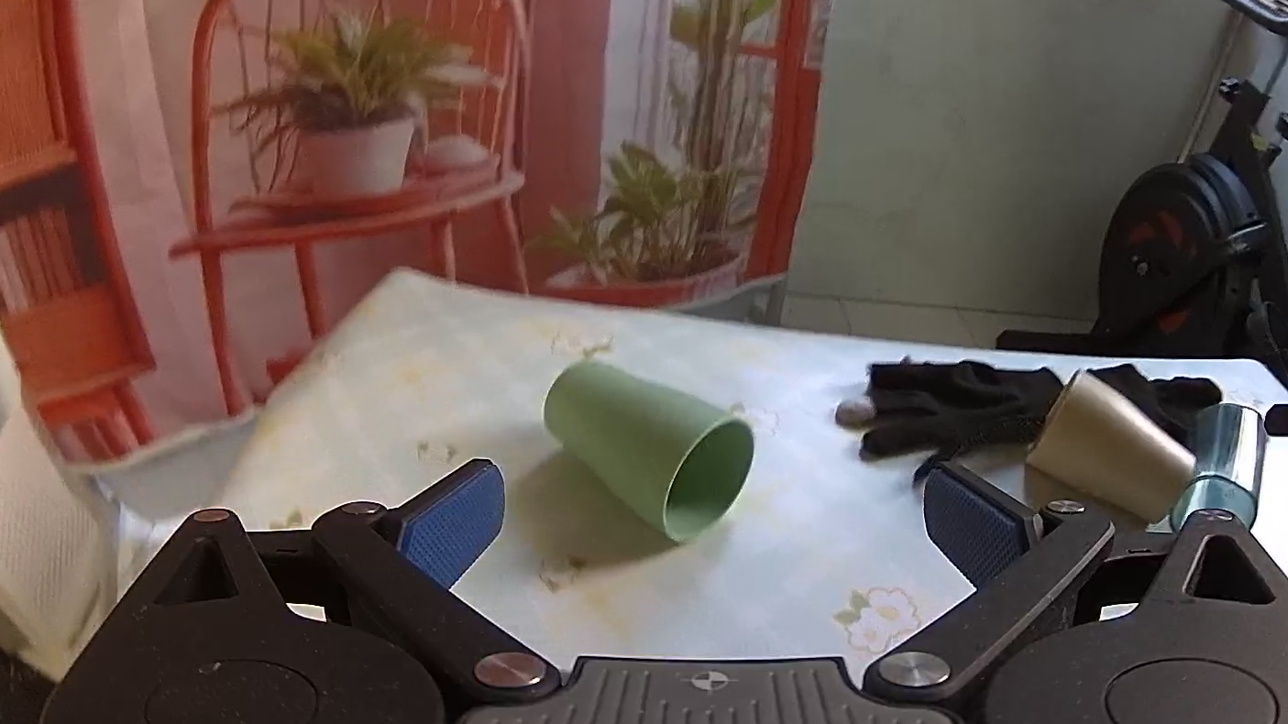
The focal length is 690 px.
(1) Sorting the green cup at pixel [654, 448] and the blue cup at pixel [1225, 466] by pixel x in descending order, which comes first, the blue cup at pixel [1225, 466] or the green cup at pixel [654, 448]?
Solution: The blue cup
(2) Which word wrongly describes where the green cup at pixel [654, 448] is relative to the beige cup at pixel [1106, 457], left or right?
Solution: Right
